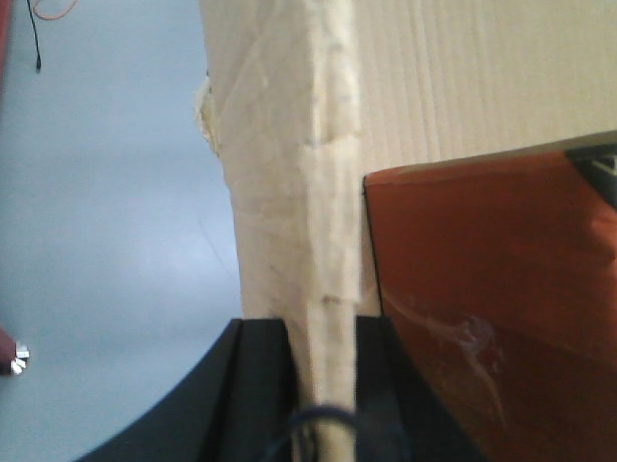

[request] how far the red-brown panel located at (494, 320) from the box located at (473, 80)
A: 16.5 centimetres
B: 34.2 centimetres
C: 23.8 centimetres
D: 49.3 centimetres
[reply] A
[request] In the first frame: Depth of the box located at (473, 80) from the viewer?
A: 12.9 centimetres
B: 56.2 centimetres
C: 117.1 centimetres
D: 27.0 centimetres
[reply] D
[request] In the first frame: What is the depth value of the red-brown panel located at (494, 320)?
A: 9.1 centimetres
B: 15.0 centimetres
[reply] B
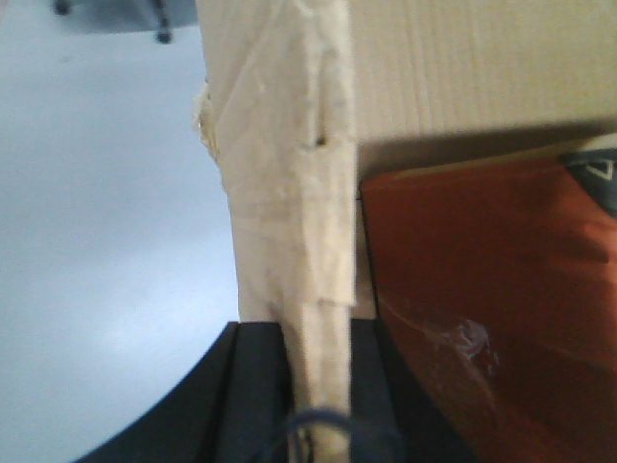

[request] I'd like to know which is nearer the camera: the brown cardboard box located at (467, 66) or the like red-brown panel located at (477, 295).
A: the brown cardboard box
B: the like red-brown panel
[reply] B
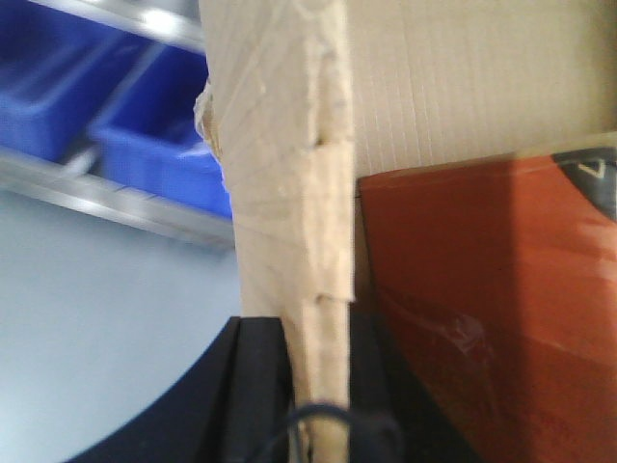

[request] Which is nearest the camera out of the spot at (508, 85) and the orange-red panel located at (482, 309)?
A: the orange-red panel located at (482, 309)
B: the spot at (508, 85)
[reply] A
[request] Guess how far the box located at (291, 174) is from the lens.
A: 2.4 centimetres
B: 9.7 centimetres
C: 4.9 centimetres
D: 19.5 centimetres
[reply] B
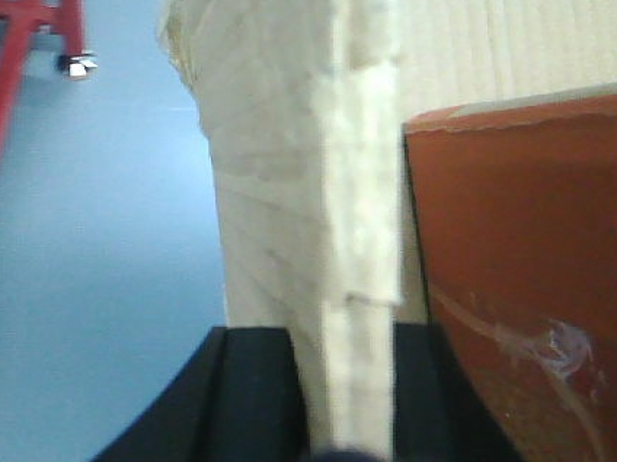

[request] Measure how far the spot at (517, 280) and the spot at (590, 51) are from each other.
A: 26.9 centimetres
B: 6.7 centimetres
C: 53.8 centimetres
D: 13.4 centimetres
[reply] D
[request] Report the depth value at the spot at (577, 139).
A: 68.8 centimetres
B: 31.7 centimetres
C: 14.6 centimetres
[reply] C
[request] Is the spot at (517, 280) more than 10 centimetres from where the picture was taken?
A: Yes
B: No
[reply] A
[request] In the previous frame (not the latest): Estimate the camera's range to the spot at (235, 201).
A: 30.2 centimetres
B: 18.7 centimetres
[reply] B
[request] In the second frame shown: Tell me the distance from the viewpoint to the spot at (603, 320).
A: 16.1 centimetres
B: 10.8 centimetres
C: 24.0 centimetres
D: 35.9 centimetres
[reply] A
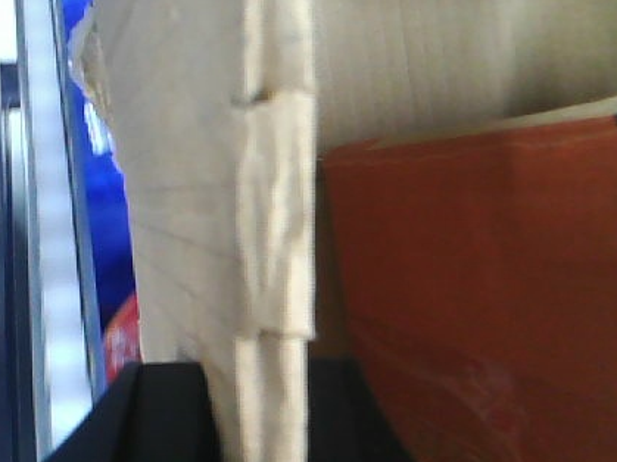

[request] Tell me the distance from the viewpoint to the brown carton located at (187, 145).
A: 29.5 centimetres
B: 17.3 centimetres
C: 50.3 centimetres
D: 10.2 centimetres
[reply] D
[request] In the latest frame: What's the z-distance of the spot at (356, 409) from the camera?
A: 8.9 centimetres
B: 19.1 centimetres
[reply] A
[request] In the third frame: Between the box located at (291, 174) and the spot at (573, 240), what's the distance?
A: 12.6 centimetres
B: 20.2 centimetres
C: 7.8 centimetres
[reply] C
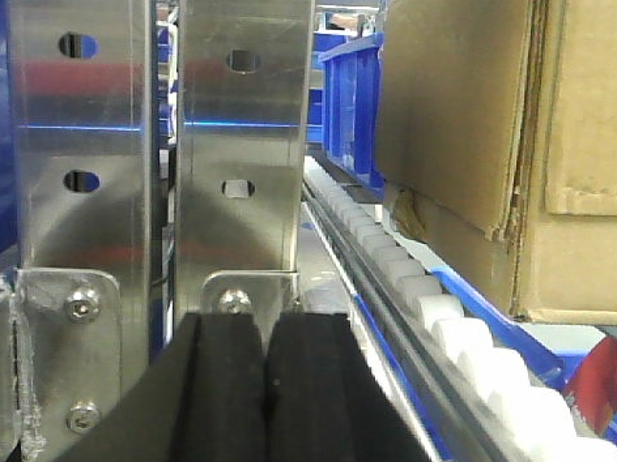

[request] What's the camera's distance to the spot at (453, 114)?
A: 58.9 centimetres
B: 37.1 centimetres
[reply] B
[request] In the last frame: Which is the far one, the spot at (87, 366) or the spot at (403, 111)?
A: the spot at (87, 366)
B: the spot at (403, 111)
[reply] B
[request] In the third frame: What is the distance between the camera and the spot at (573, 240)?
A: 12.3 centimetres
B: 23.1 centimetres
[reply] A
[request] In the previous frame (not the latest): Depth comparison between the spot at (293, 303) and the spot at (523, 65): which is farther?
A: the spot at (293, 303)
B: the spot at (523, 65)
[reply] B
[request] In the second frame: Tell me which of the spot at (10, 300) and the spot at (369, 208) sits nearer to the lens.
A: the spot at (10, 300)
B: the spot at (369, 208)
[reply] B
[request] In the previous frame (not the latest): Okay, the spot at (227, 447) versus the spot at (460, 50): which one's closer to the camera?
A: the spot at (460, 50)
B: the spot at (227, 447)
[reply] B
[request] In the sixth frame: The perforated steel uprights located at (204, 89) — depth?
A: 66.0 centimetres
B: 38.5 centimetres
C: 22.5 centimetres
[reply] C
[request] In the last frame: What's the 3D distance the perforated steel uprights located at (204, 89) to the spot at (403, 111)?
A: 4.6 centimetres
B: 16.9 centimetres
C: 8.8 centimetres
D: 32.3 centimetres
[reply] D
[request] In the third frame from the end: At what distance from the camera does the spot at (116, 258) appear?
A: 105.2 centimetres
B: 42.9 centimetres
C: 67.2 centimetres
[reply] A
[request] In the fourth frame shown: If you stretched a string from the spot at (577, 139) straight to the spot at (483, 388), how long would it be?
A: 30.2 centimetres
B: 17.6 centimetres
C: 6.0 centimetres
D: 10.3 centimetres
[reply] D
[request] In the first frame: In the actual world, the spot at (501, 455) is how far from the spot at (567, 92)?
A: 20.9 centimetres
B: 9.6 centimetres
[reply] A
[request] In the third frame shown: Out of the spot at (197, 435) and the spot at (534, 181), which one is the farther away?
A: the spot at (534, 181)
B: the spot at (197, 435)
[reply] A
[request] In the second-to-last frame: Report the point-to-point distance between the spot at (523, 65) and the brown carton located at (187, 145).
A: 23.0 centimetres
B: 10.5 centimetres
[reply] A
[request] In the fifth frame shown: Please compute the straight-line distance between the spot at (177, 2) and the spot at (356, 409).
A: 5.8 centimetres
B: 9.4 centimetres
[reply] A
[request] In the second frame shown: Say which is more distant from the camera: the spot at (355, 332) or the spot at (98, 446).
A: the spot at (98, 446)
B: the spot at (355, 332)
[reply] B
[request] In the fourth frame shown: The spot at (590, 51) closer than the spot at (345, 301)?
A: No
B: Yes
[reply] A
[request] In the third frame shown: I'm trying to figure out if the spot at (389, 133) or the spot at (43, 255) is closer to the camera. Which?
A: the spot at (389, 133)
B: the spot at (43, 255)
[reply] A
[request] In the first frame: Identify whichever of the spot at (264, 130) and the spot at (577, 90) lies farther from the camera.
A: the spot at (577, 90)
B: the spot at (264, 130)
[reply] A
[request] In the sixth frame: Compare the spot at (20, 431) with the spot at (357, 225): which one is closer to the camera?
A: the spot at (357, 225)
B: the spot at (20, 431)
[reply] B
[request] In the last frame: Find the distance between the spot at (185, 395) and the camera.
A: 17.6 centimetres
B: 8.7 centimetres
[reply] B
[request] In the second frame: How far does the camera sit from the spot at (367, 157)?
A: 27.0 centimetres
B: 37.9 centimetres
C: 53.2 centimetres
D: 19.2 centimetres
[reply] A
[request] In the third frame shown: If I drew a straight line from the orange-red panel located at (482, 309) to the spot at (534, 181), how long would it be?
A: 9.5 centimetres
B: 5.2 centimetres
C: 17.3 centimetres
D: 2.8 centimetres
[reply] B
